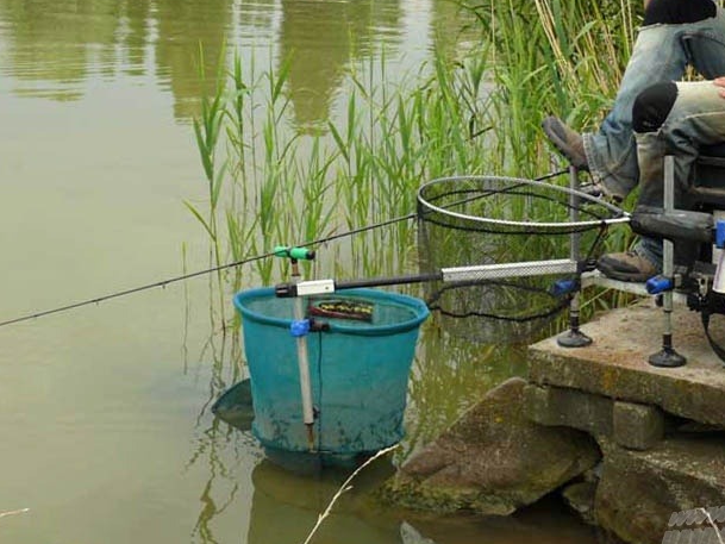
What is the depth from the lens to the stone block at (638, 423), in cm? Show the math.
Opposite edges: (611, 425), (664, 425)
True span parallel to the image plane ≈ 14.6 cm
Apparent span = 664 - 611 = 53 px
Focal length ≈ 1360 px
Distance = focal length · true span / apparent span = 1360 · 14.6 / 53 = 374.6 cm
